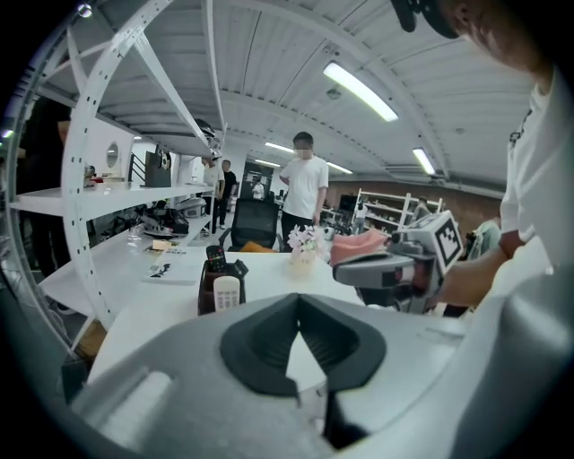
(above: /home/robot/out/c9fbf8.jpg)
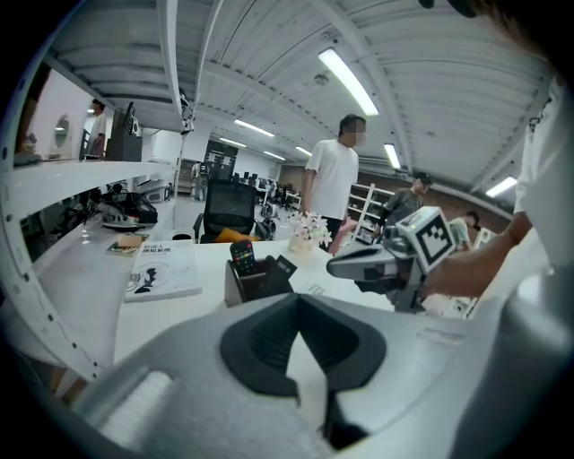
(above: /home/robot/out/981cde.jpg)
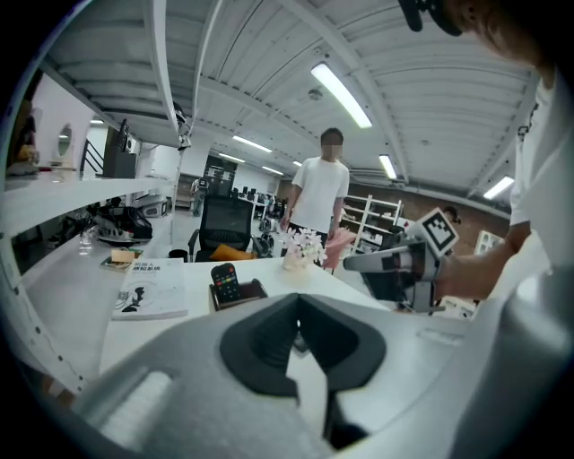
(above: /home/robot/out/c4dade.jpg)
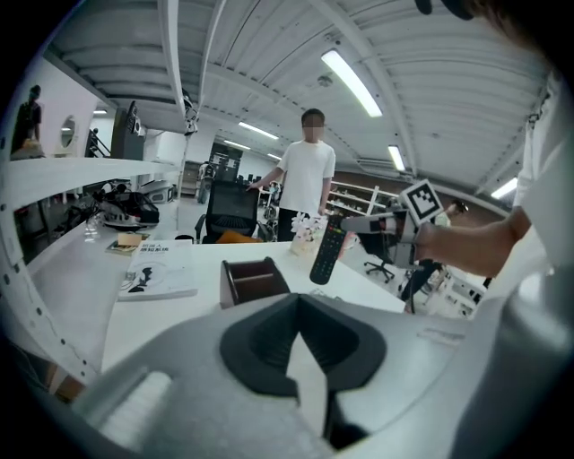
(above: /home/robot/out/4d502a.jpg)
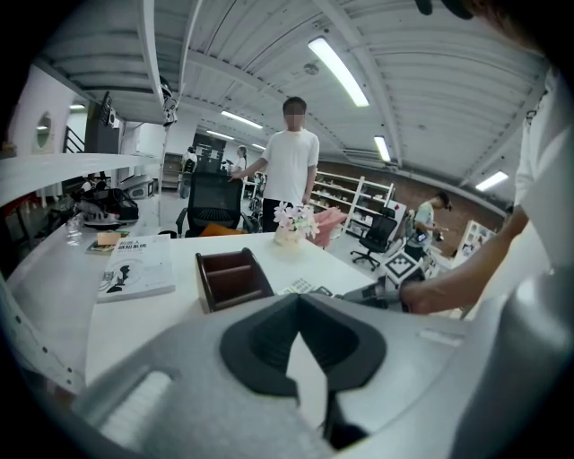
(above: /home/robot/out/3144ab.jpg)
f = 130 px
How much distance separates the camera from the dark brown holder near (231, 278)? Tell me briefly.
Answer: Close to 8.3 in.
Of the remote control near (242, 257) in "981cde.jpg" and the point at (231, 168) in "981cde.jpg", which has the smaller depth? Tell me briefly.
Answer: The remote control near (242, 257) in "981cde.jpg", it seems.
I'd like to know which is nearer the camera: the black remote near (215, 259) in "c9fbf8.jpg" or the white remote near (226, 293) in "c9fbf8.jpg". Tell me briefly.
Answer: The white remote is closer to the camera.
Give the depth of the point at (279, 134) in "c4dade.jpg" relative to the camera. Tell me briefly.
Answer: Somewhere near 131.3 in.
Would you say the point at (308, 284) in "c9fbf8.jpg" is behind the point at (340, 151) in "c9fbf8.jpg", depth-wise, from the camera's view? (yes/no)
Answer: no
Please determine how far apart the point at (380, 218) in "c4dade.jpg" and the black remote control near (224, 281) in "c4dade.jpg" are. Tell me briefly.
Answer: My estimate is 184.6 in.
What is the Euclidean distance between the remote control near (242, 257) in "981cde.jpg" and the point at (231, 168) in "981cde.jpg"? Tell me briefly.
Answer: Around 232.6 in, point to point.
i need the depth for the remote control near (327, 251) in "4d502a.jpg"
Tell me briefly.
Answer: The remote control near (327, 251) in "4d502a.jpg" sits about 10.6 in away.
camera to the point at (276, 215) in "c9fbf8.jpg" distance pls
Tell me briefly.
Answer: 59.5 in.
